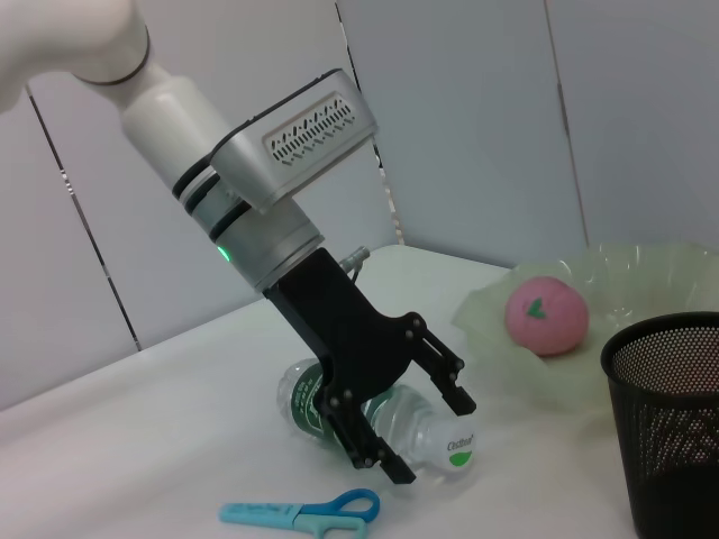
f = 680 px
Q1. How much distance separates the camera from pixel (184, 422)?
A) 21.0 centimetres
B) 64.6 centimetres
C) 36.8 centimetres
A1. B

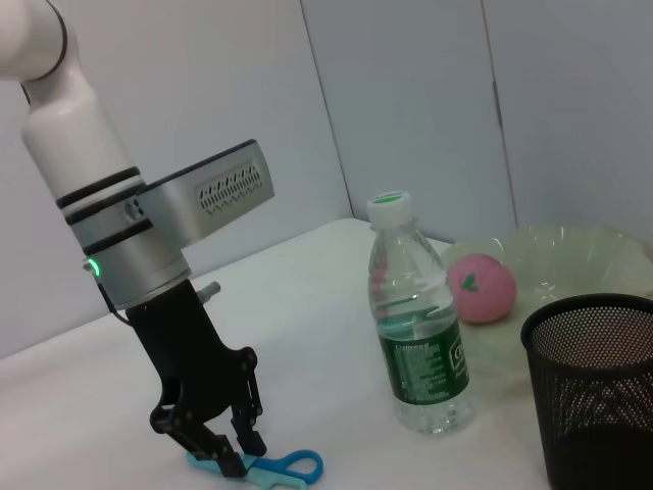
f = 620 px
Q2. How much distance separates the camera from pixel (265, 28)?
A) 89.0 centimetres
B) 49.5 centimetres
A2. A

